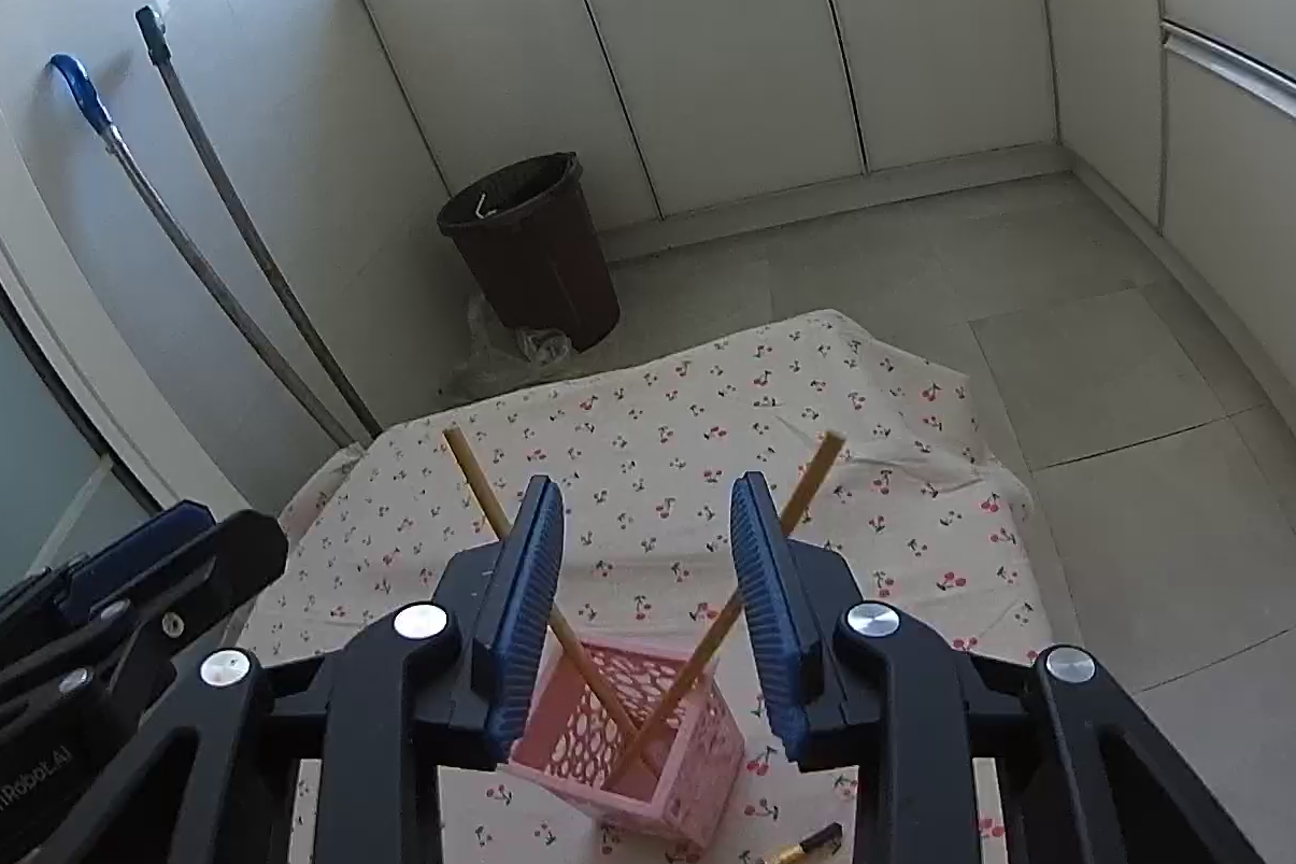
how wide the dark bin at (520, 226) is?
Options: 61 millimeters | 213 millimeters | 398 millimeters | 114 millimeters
213 millimeters
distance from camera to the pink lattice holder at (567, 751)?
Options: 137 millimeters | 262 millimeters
262 millimeters
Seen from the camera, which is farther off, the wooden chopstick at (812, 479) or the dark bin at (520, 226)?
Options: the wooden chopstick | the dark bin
the dark bin
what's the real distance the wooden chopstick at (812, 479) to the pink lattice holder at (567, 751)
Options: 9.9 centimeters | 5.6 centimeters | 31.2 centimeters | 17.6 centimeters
17.6 centimeters
